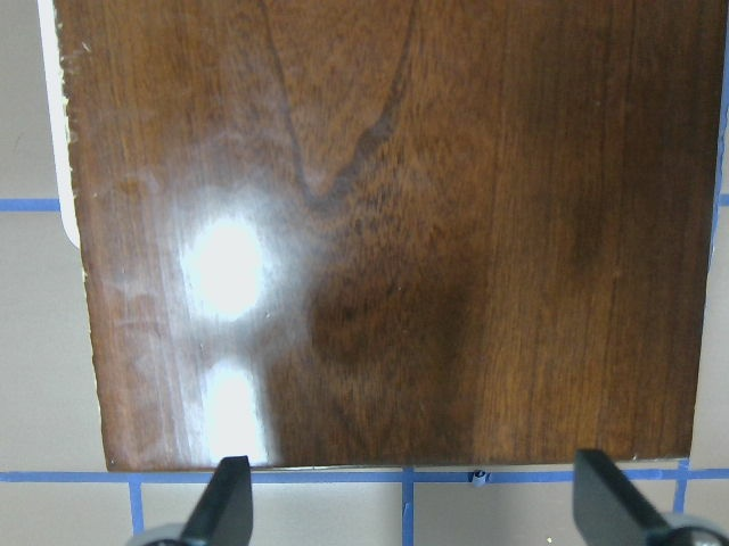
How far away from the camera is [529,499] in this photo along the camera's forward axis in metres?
0.470

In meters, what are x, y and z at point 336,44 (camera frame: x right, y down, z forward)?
(-0.012, -0.089, 0.204)

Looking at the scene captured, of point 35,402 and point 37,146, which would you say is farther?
point 35,402

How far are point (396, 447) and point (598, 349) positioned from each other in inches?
3.84

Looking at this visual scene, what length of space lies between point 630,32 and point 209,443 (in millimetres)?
243

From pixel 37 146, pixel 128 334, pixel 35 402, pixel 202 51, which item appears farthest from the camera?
pixel 35 402

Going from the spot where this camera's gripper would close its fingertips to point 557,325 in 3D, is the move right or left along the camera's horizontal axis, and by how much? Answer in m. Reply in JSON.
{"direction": "right", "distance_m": 0.068}

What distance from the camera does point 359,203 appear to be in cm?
21.5

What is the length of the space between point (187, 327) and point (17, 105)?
315 mm

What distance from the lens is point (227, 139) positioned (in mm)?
211

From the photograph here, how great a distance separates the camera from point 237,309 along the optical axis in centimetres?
22.4

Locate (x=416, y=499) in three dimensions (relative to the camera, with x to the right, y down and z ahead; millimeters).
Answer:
(43, 200, 469)

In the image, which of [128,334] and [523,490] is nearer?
[128,334]

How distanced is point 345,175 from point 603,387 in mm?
144

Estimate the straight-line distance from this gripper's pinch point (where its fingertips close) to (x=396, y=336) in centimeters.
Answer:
7.3

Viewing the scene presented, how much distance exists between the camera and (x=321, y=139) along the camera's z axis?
211 millimetres

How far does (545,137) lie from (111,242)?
182mm

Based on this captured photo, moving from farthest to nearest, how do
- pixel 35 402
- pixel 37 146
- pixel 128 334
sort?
pixel 35 402
pixel 37 146
pixel 128 334

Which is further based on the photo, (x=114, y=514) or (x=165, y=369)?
(x=114, y=514)

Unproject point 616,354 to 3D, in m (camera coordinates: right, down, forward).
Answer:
(0.107, 0.034, 0.227)

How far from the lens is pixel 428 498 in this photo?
469mm

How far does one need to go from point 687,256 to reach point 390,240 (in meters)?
0.124

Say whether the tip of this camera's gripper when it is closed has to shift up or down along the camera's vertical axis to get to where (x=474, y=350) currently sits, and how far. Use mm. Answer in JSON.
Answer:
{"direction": "up", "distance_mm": 25}

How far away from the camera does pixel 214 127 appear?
0.688ft

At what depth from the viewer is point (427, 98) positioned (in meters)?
0.208

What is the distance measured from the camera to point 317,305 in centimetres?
22.3

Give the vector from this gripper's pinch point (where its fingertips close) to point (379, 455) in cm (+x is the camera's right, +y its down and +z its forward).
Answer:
(-0.7, 2.3, 7.6)
